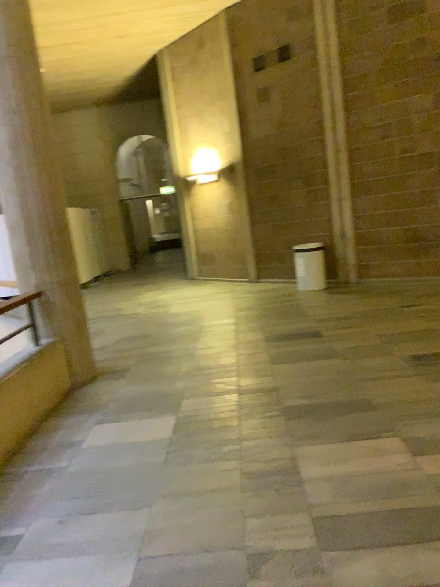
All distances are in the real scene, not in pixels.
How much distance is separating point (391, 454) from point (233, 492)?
34.6 inches

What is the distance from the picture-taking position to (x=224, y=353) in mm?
4832

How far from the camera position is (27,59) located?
13.6ft

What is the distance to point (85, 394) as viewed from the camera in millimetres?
4219

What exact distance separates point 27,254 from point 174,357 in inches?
67.0

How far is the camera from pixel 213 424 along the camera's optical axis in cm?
328

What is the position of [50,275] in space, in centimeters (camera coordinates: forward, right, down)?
(429, -148, -10)

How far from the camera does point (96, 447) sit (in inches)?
125

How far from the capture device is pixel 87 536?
2264 mm

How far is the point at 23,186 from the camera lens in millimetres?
4078

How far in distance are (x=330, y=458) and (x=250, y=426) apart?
2.15ft

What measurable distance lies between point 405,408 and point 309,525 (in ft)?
4.31

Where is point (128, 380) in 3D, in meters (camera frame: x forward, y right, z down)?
(4.41, -0.82, 0.84)

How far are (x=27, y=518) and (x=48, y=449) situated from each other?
0.79 m

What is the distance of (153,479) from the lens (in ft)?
8.84

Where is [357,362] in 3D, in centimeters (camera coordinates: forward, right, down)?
(410, 116, 63)

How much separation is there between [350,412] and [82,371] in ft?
8.17

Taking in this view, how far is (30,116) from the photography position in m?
4.09
